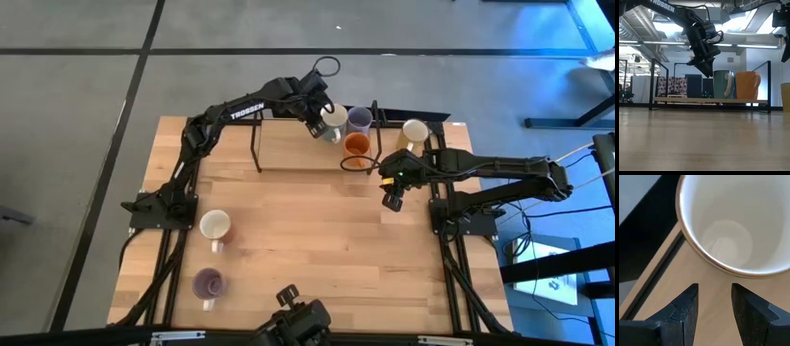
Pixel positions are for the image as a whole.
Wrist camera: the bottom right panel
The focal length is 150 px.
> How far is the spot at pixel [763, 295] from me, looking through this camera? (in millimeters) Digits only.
202
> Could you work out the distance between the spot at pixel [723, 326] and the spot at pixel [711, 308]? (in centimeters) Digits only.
2.7
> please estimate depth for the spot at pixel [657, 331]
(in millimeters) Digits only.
34
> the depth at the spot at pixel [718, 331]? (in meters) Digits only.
0.194
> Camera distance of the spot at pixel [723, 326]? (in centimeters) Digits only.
19.5
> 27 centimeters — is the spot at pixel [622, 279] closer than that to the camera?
no
